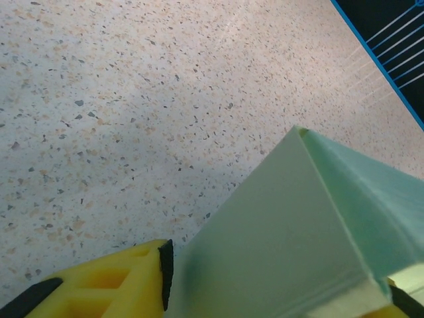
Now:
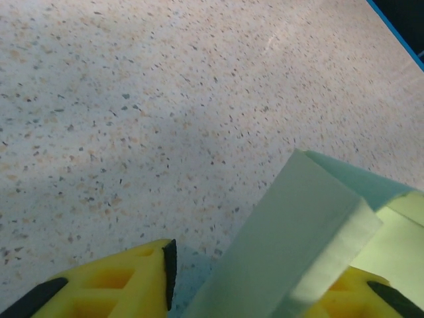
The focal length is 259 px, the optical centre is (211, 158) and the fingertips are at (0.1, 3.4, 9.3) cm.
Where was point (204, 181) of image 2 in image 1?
[172, 190]
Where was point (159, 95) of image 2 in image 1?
[117, 99]
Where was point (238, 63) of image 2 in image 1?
[200, 58]
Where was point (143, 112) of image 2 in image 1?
[101, 120]
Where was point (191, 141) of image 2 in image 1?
[156, 147]
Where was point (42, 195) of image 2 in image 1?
out of view
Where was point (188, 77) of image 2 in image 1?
[147, 77]
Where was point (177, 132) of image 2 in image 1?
[140, 138]
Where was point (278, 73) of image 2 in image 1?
[240, 66]
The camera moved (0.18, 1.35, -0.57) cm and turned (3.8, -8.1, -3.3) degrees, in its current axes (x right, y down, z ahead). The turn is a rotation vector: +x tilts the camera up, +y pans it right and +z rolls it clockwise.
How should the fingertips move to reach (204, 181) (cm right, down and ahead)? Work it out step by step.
In image 1: (172, 190)
Lens distortion: small
Without the rotation = (172, 190) rotated by (-3.8, 8.1, 3.3) degrees = (206, 206)
Shift in y = 206 - 181 = 25 px
Pixels from centre = 206 - 158 = 48 px
Depth = (focal length × move down - pixels from centre × move ahead) / shift = (259 × 1.35 - 48 × (-0.57)) / 25 = (349.65 - (-27.36)) / 25 = 377.01 / 25 = 15.1 cm
Right of the camera = (x - centre x) × depth / focal length = (204 - 211) × 15.1 / 259 = -0.4 cm
Down from the camera = (y - centre y) × depth / focal length = (181 - 158) × 15.1 / 259 = 1.3 cm
From the fingertips = (right, down, depth) - fingertips = (-0.4, 1.3, 15.1) - (0.1, 3.4, 9.3) = (-0.5, -2.1, 5.8) cm
Between the fingers? no
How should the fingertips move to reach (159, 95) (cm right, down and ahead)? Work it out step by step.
In image 1: (117, 99)
Lens distortion: small
Without the rotation = (117, 99) rotated by (-3.8, 8.1, 3.3) degrees = (160, 115)
Shift in y = 115 - 95 = 20 px
Pixels from centre = 115 - 158 = -43 px
Depth = (focal length × move down - pixels from centre × move ahead) / shift = (259 × 1.35 - (-43) × (-0.57)) / 20 = (349.65 - 24.51) / 20 = 325.14 / 20 = 16.3 cm
Right of the camera = (x - centre x) × depth / focal length = (159 - 211) × 16.3 / 259 = -3.3 cm
Down from the camera = (y - centre y) × depth / focal length = (95 - 158) × 16.3 / 259 = -4.0 cm
From the fingertips = (right, down, depth) - fingertips = (-3.3, -4.0, 16.3) - (0.1, 3.4, 9.3) = (-3.4, -7.4, 7.0) cm
Between the fingers? no
